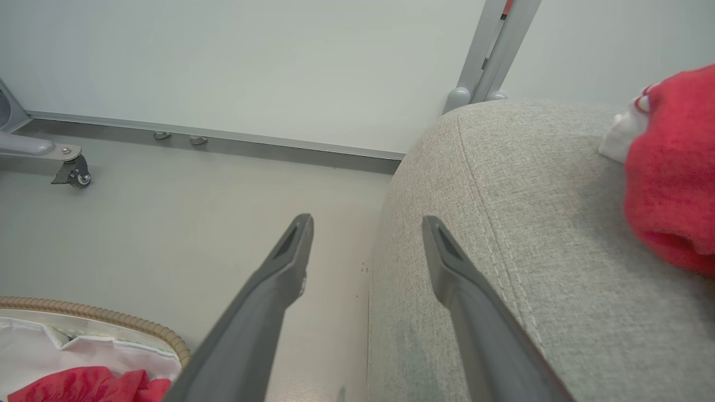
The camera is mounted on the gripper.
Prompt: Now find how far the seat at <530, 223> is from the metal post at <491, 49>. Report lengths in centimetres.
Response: 41.9 cm

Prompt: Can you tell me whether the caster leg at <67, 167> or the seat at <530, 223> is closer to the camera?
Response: the seat

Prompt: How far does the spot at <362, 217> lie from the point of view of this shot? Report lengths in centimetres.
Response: 55.7 cm

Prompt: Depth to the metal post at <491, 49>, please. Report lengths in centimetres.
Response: 44.2 cm

